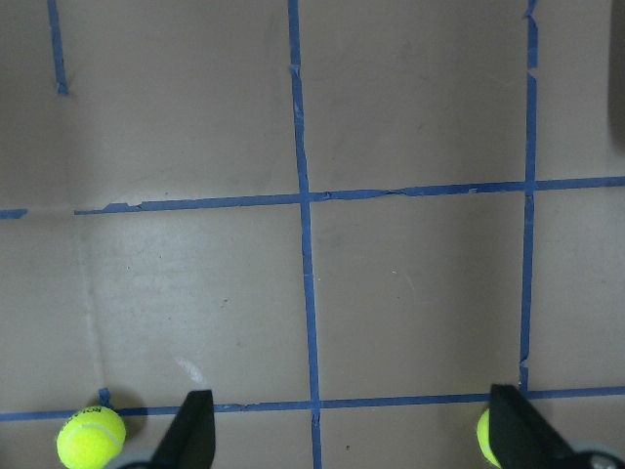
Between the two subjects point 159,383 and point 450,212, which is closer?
point 450,212

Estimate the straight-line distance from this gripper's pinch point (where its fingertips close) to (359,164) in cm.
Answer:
33.7

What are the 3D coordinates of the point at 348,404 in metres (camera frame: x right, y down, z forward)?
(0.034, 0.198, 0.517)

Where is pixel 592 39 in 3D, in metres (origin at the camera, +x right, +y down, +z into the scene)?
(0.271, -0.190, 0.443)

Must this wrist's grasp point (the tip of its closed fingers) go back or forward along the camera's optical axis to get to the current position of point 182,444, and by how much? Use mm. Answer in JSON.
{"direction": "back", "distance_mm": 45}

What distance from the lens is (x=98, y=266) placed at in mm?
493

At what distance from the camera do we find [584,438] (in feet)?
1.702

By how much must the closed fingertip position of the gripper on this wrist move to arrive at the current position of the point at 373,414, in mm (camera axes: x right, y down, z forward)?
(53, 150, 358)

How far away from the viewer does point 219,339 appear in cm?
50.6

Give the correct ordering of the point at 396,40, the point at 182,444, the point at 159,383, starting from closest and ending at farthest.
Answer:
the point at 182,444, the point at 396,40, the point at 159,383

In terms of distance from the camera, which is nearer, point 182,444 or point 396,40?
point 182,444

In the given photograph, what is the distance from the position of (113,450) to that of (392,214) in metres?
0.389

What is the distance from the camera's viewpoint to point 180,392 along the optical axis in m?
0.518

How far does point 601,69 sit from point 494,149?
5.06 inches

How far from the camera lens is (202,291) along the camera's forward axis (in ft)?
1.627

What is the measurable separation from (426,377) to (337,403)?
10.5 centimetres

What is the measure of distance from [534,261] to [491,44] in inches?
9.00

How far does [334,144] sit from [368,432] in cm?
33.0

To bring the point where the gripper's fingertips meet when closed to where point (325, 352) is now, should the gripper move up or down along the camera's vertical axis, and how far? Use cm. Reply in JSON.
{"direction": "down", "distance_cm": 7.5}

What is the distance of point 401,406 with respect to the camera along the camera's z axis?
20.30 inches

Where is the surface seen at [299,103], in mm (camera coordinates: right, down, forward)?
(-19, -131, 459)

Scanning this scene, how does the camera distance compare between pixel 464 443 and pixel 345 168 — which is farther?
pixel 464 443

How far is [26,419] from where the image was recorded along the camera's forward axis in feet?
1.733

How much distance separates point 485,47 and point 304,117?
19.3cm

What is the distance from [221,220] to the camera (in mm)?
482

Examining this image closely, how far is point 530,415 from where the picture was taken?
0.124 metres

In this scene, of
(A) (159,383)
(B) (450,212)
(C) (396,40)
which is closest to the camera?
(C) (396,40)
